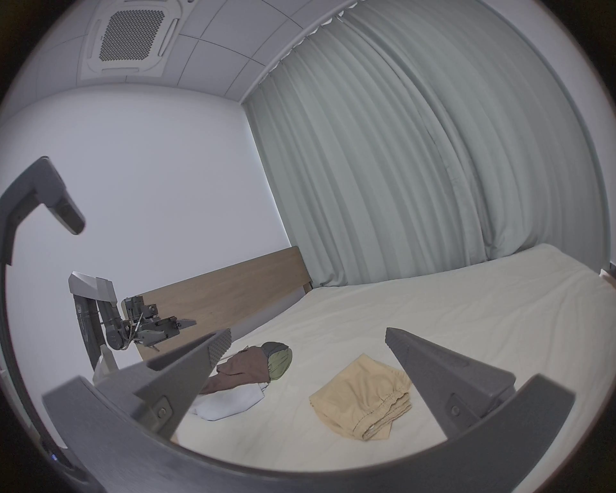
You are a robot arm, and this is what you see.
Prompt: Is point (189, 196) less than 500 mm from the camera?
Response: No

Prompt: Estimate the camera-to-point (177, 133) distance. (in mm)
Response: 1081 mm

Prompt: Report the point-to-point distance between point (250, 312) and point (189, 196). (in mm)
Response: 1004 mm

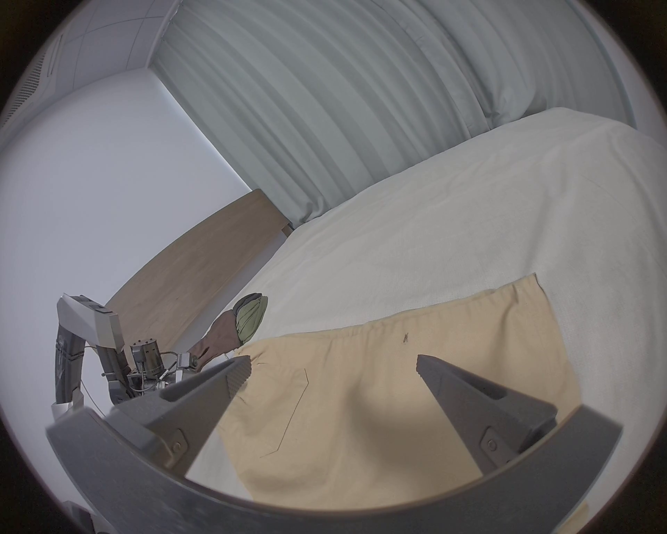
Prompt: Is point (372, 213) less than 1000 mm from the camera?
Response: Yes

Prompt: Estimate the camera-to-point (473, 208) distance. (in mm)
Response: 274 mm

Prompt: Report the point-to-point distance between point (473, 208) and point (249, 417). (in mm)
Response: 493 mm

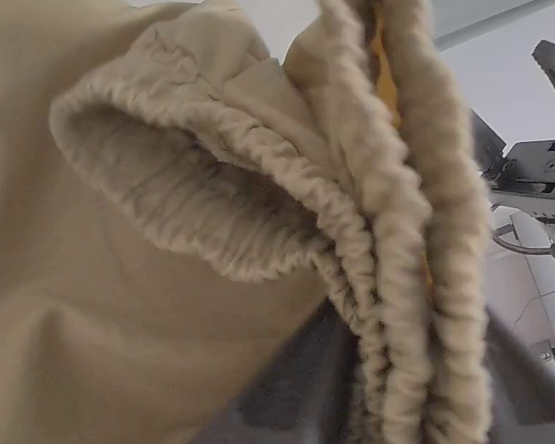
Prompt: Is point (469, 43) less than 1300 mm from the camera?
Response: No

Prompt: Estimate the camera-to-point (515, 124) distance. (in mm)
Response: 1618 mm

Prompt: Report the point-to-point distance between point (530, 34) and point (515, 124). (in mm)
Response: 507 mm

